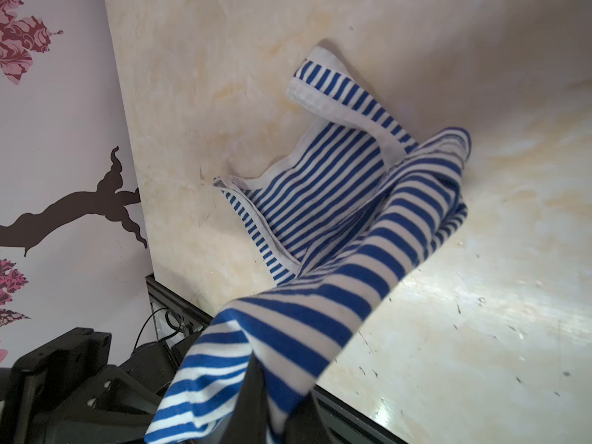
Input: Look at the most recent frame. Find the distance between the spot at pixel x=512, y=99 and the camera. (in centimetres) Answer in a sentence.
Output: Seen from the camera, the spot at pixel x=512, y=99 lies at a depth of 15.6 cm.
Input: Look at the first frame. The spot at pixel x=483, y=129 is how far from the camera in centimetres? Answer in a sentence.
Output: Judging by eye, the spot at pixel x=483, y=129 is 16.7 cm from the camera.
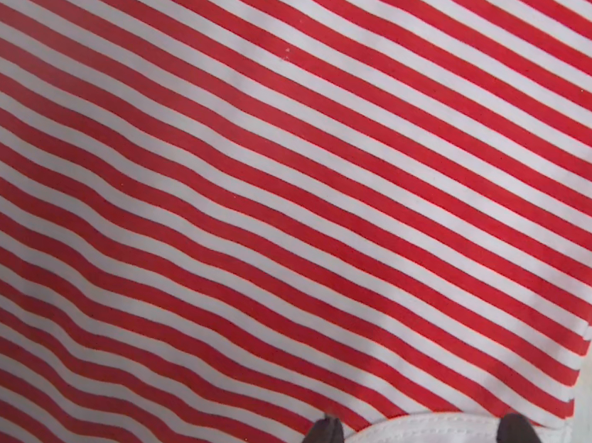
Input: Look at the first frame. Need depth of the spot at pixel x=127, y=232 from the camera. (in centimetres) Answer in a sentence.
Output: Measured from the camera, the spot at pixel x=127, y=232 is 61.2 cm away.
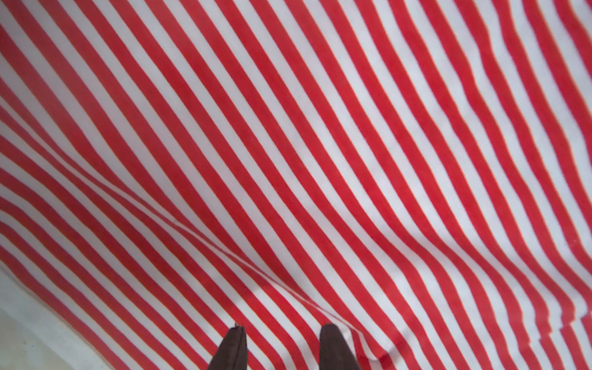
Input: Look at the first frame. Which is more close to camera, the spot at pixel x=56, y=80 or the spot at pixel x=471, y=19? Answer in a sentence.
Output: Of the two, the spot at pixel x=56, y=80 and the spot at pixel x=471, y=19, the one nearest the camera is the spot at pixel x=471, y=19.
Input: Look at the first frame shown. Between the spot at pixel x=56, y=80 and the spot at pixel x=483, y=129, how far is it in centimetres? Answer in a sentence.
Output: Measured in 3D, the distance from the spot at pixel x=483, y=129 to the spot at pixel x=56, y=80 is 73.4 cm.
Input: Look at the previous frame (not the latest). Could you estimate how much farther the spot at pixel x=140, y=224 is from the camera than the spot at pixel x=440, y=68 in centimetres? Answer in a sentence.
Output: Behind the spot at pixel x=440, y=68, at a greater camera distance, sits the spot at pixel x=140, y=224, by 3.0 cm.
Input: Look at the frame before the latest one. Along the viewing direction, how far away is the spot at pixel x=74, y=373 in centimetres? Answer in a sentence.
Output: The spot at pixel x=74, y=373 has a depth from the camera of 18.8 cm.
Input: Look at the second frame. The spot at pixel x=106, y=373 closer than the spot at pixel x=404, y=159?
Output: no
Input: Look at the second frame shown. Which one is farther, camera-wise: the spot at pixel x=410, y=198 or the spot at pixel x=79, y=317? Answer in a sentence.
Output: Of the spot at pixel x=410, y=198 and the spot at pixel x=79, y=317, the one with the larger depth is the spot at pixel x=79, y=317.
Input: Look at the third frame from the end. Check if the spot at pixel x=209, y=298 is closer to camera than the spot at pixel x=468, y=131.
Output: no
